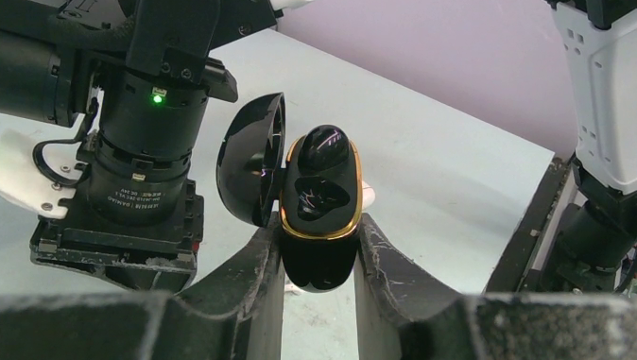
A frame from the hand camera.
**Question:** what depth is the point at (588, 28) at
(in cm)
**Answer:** about 26.8 centimetres

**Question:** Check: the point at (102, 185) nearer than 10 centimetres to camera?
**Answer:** nope

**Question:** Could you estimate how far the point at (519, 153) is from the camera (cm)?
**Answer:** about 66.4 centimetres

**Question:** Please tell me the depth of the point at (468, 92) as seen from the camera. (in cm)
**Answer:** about 78.4 centimetres

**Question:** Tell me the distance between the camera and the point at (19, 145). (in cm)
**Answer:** about 26.2 centimetres

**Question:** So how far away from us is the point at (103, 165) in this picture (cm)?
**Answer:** about 24.3 centimetres

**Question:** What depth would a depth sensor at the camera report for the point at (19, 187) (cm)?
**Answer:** about 24.9 centimetres

